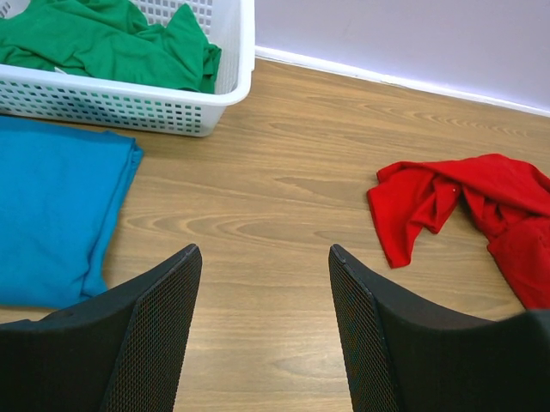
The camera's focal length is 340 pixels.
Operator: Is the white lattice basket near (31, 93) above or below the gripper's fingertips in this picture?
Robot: above
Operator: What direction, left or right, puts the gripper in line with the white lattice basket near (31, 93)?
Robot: left
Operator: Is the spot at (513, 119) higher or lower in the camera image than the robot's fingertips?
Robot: higher
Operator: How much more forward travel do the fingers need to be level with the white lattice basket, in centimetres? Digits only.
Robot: 23.0
